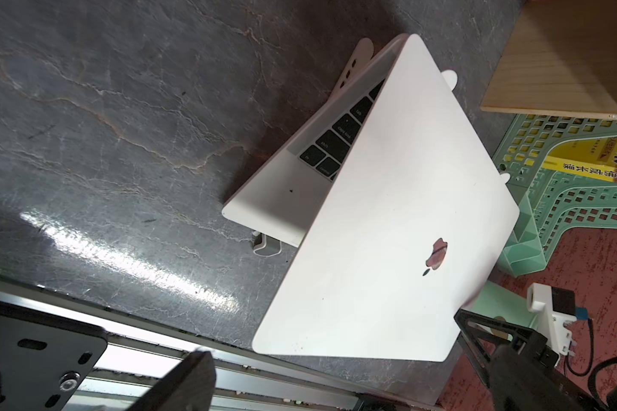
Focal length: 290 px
[INFO] gripper lateral delta to the apple logo at column 440, row 246: right by 9cm
[INFO] the apple logo at column 440, row 246 forward offset from the gripper tips along the gripper's pointing direction: 17cm
